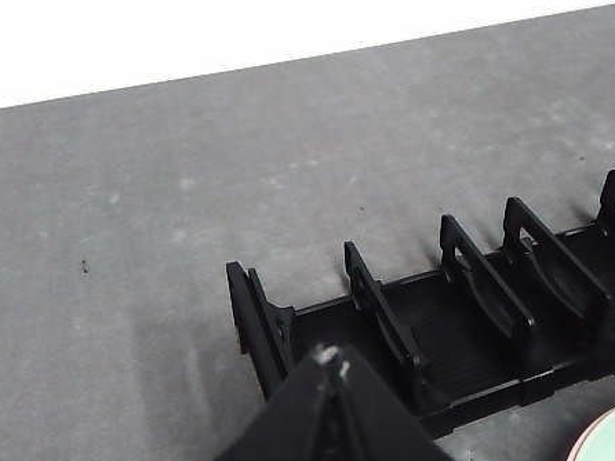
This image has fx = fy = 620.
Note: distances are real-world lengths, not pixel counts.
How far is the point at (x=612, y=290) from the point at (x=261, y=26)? 48.5cm.
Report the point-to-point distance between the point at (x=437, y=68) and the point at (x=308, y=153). 22.7cm.
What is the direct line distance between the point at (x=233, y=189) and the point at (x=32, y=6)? 29.5cm.
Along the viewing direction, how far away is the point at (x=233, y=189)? 57.6cm.
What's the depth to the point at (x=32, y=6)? 64.9cm.
